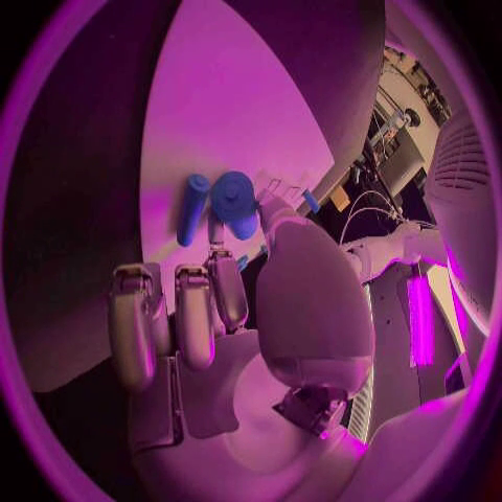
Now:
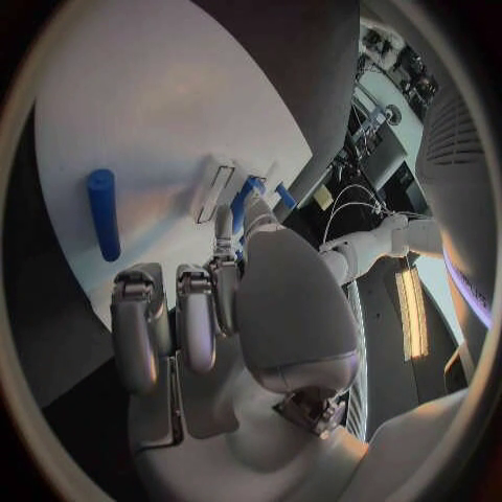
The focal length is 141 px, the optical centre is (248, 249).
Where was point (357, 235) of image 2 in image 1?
[372, 239]
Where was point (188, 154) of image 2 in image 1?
[252, 167]
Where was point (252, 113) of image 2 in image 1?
[297, 137]
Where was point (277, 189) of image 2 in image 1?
[304, 193]
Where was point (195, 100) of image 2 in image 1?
[265, 130]
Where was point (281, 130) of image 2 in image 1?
[314, 147]
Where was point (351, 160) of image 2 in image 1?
[369, 164]
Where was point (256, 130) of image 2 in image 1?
[297, 149]
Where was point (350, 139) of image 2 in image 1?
[369, 144]
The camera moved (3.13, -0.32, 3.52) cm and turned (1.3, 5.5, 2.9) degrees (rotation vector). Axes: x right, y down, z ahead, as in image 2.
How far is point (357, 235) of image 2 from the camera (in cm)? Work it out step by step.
Match in image 1: (372, 239)
Lens distortion: too large to triangulate
Depth by eye ≈ 35.3 cm
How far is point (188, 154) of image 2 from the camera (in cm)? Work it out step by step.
Match in image 1: (252, 167)
Lens distortion: too large to triangulate
Depth by eye ≈ 8.6 cm
